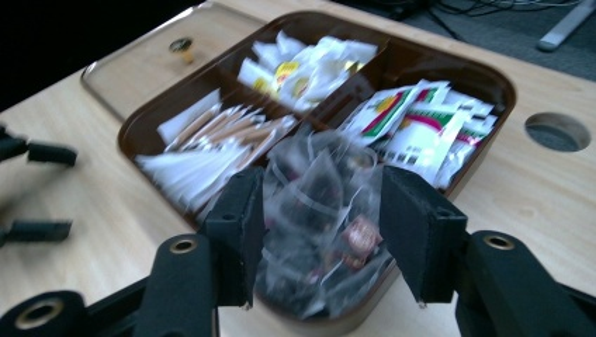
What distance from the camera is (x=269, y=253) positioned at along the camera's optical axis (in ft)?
0.618

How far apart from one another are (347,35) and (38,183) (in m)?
0.370

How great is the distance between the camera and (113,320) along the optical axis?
6.2 centimetres

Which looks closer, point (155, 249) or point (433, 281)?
point (433, 281)

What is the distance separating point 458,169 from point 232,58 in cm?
24.1

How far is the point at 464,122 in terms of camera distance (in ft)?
0.748

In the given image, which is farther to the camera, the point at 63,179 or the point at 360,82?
the point at 63,179

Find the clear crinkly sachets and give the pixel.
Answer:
(316, 204)

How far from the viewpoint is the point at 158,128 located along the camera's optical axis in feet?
0.943

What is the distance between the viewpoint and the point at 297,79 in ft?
0.946

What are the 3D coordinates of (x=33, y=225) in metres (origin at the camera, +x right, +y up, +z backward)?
(-0.218, -0.046, -0.250)

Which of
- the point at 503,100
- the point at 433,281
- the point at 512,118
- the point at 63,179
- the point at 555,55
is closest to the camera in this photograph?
the point at 433,281

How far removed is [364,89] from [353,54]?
0.044 metres

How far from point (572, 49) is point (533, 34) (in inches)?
6.64

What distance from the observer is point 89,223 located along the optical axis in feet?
0.940

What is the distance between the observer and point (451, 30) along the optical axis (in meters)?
1.457

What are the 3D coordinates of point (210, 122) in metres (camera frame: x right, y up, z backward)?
(-0.083, 0.045, -0.293)

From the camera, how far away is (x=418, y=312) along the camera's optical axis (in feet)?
0.674
